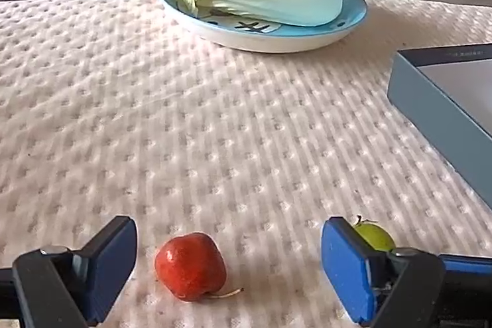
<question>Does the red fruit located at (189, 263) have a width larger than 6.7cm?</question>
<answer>No</answer>
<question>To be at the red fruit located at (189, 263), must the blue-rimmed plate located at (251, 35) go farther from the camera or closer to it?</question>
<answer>Closer</answer>
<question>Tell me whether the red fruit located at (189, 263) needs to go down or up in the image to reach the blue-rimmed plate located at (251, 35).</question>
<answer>Up</answer>
